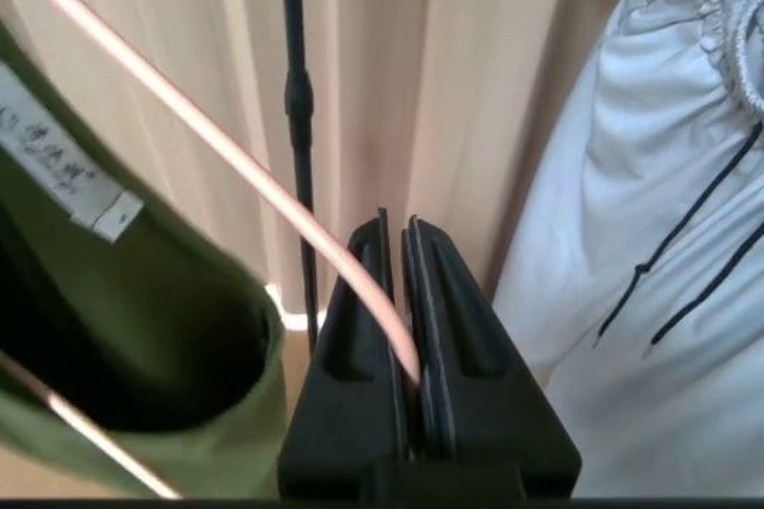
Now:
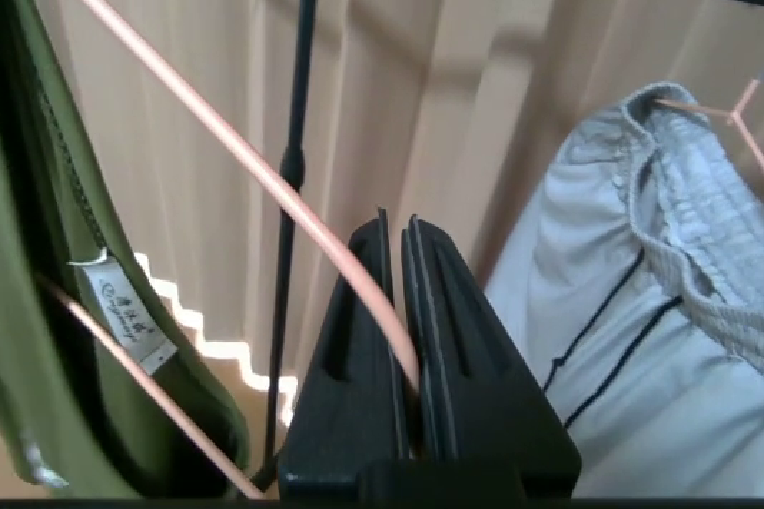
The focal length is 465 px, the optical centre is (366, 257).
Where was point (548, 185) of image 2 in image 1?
[603, 64]
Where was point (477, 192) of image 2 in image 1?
[513, 87]
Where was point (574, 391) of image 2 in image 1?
[666, 297]
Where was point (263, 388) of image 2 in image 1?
[302, 326]
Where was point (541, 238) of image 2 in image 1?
[598, 128]
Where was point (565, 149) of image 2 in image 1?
[618, 18]
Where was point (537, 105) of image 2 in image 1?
out of view
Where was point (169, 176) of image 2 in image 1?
[156, 127]
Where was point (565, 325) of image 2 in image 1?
[643, 224]
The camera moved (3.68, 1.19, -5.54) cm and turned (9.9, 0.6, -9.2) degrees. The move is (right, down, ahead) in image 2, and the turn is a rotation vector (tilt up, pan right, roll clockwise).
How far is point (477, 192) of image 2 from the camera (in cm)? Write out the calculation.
Same point in image 1: (513, 87)
Lens distortion: small
Corrected for the turn = (513, 87) rotated by (-9.9, -0.6, 9.2) degrees = (520, 197)
Parallax in x = 520 - 477 = 43 px
Pixels from centre = 520 - 366 = 154 px
Depth = (focal length · move right - pixels from centre · move ahead) / parallax = (465 · 3.68 - 154 · (-5.54)) / 43 = (1711.2 - (-853.16)) / 43 = 2564.36 / 43 = 59.6 cm
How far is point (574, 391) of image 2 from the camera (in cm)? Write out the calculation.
Same point in image 1: (666, 297)
Lens distortion: small
Corrected for the turn = (666, 297) rotated by (-9.9, -0.6, 9.2) degrees = (654, 429)
Parallax in x = 654 - 574 = 80 px
Pixels from centre = 654 - 366 = 288 px
Depth = (focal length · move right - pixels from centre · move ahead) / parallax = (465 · 3.68 - 288 · (-5.54)) / 80 = (1711.2 - (-1595.52)) / 80 = 3306.72 / 80 = 41.3 cm
